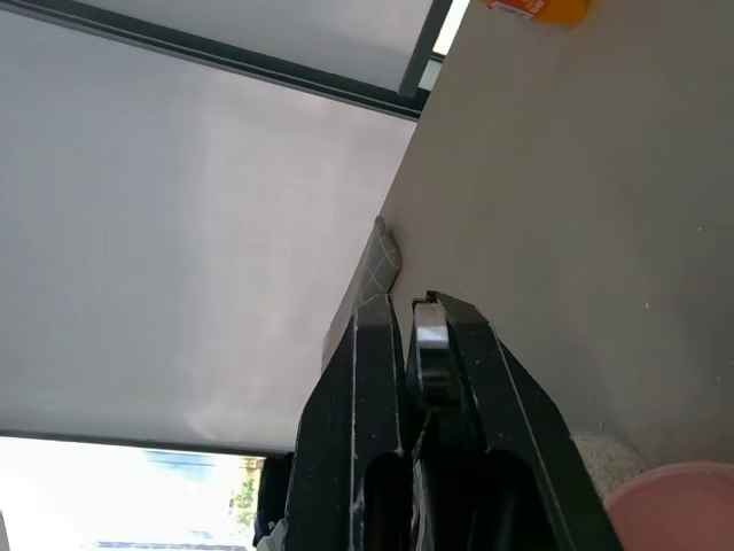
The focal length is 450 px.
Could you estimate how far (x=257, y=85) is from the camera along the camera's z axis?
0.817 metres

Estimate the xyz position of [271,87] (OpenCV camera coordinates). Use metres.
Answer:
(-0.165, -0.342, 0.822)

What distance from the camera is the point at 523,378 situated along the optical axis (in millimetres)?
68

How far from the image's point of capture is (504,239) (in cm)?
37.3

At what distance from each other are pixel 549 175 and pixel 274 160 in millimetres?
688

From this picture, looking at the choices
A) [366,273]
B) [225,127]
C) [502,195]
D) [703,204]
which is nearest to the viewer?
[703,204]

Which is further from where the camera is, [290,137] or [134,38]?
[290,137]

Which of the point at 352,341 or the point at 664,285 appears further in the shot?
the point at 664,285

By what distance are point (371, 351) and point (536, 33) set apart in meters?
0.402

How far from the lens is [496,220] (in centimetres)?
39.0

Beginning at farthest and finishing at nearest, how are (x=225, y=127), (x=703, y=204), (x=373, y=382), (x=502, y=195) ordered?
1. (x=225, y=127)
2. (x=502, y=195)
3. (x=703, y=204)
4. (x=373, y=382)

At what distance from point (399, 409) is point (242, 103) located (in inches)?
34.57

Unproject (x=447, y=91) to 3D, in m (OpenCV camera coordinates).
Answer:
(0.106, -0.225, 0.552)

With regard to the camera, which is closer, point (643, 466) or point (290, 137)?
point (643, 466)

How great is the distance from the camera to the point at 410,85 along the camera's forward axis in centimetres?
77.4

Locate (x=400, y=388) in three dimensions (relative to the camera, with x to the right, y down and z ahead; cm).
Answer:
(0.6, 1.6, 6.5)

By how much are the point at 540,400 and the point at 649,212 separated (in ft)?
0.717

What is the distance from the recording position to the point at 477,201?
42.7 centimetres

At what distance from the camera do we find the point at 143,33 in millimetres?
725

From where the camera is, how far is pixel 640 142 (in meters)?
0.251

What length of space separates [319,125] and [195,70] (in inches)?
9.37

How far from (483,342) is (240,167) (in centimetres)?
92.1

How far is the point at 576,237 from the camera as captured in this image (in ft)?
0.948
